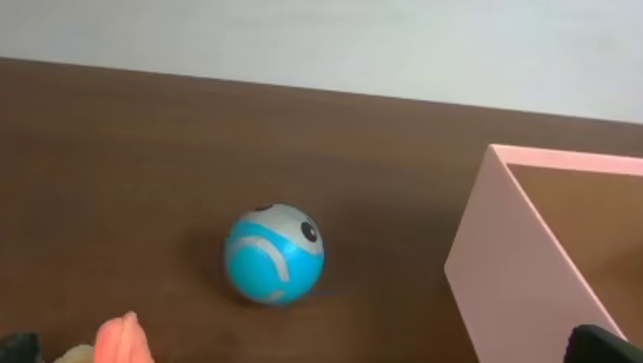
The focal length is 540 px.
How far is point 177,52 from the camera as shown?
59.2 cm

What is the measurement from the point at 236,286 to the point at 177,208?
0.106 m

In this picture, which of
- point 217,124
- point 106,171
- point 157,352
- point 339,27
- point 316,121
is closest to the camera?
point 157,352

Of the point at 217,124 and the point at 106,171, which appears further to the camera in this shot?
the point at 217,124

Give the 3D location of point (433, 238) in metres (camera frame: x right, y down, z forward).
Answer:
(0.084, 0.043, 0.413)

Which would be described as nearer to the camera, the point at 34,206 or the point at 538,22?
the point at 34,206

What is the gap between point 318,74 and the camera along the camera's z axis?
24.47 inches

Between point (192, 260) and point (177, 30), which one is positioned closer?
point (192, 260)

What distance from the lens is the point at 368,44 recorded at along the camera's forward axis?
60.7 cm

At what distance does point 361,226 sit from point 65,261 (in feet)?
0.672

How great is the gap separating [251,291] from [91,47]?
0.403 metres

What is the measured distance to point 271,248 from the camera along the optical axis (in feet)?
0.978

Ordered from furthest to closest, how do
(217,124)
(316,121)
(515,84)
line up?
(515,84) > (316,121) > (217,124)

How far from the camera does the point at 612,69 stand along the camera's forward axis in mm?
652

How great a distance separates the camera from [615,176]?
0.344m

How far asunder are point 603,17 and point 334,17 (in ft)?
1.015

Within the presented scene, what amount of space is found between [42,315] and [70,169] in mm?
151

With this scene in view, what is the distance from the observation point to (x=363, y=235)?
40.4 cm

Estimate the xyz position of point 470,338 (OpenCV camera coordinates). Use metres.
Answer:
(0.090, 0.095, 0.333)

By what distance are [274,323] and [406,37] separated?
397mm

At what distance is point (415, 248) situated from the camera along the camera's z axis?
0.400 metres

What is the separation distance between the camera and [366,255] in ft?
1.260

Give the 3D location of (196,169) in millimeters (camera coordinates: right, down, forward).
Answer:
(-103, -10, 443)
